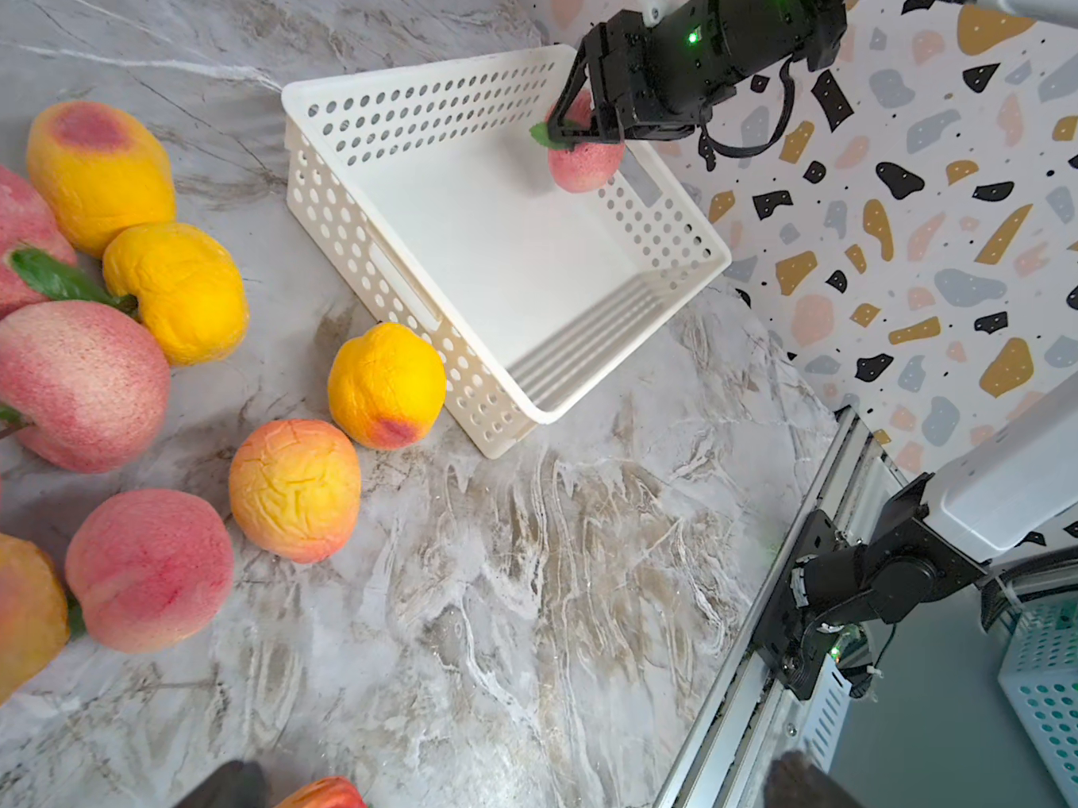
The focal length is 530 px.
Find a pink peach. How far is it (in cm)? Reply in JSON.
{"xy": [149, 549], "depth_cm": 22.0}
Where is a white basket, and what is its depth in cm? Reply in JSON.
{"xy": [536, 278], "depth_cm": 50.0}
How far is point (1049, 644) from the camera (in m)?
0.674
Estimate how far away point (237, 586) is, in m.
0.293
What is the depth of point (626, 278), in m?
0.572
